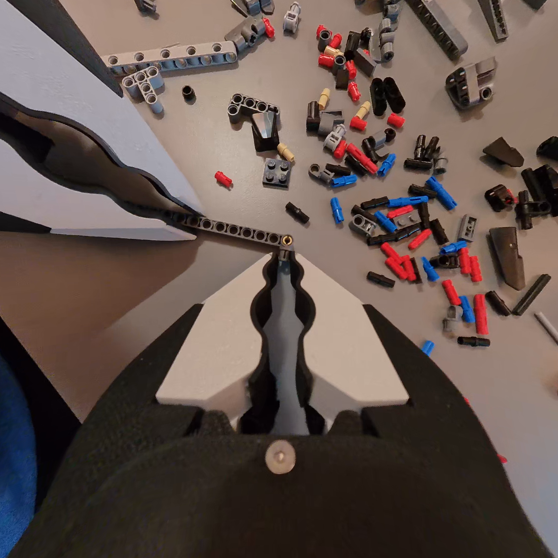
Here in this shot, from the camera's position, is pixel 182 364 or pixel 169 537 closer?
pixel 169 537

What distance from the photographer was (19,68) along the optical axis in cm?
8.7

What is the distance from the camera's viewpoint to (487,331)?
14.6cm

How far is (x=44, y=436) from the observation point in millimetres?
228

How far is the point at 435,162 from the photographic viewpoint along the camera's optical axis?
16.1cm

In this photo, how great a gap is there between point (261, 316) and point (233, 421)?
0.131 ft

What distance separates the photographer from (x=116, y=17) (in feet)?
0.57

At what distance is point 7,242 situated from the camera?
15.7 cm

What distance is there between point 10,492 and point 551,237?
42.0cm

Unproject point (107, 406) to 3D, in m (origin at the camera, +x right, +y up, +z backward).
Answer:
(-0.041, -0.031, -0.062)

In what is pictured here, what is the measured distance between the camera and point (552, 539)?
0.14 meters

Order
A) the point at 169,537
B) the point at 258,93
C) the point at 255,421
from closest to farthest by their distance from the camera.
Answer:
1. the point at 169,537
2. the point at 255,421
3. the point at 258,93

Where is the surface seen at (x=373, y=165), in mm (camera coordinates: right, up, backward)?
(59, 70, -157)

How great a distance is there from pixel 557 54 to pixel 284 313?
9.98 inches

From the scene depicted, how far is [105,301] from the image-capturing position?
0.15m

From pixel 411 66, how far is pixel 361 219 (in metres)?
0.12

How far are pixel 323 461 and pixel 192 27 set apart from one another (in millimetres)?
246

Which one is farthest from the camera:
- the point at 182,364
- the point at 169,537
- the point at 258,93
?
the point at 258,93

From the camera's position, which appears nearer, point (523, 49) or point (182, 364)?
point (182, 364)

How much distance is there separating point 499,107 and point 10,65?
25.1cm

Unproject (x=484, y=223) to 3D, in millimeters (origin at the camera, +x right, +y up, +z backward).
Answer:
(129, 35, -158)

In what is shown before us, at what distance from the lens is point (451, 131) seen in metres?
0.17
